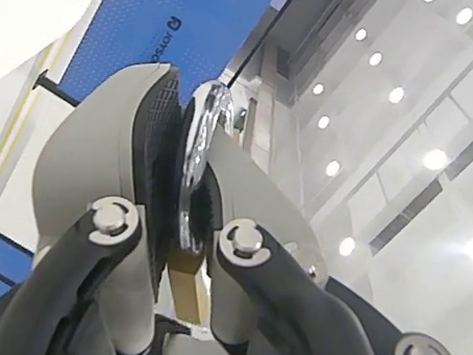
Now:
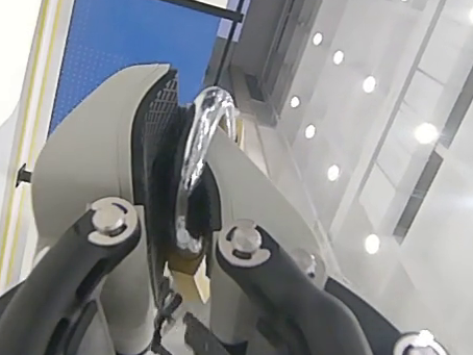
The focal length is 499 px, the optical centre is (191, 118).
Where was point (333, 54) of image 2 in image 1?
[371, 55]
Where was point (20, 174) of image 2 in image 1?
[40, 78]
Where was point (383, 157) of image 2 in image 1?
[386, 169]
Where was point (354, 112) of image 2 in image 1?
[372, 117]
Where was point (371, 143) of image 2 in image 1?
[379, 152]
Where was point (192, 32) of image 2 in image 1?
out of view
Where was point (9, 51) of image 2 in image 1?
out of view
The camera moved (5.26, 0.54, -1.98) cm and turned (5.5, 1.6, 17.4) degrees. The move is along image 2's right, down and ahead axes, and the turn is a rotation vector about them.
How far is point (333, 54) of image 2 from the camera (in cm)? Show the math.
Same point in image 1: (371, 55)
Lens distortion: small
Corrected for the turn = (371, 55) rotated by (-5.5, -1.6, -17.4) degrees = (334, 55)
Disparity in x = 334 − 333 = 1 px, too small to triangulate
Estimated depth ≈ 1197.1 cm
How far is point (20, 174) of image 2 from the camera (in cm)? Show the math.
Same point in image 1: (40, 78)
Lens distortion: small
Corrected for the turn = (40, 78) rotated by (-5.5, -1.6, -17.4) degrees = (27, 175)
Disparity in x = 27 − 20 = 7 px, too small to triangulate
Estimated depth ≈ 360.5 cm
